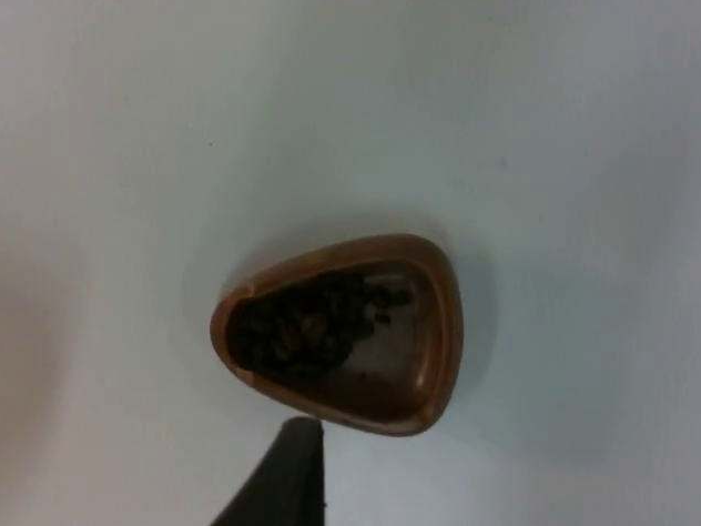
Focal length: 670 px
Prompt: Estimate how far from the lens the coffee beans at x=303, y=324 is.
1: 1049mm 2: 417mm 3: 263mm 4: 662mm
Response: 3

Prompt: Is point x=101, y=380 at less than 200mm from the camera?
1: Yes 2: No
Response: 2

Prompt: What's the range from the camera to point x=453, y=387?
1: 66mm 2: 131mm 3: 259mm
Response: 3

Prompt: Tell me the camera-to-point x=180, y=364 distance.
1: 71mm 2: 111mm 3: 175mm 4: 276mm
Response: 4

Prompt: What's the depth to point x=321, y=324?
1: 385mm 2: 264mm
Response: 2

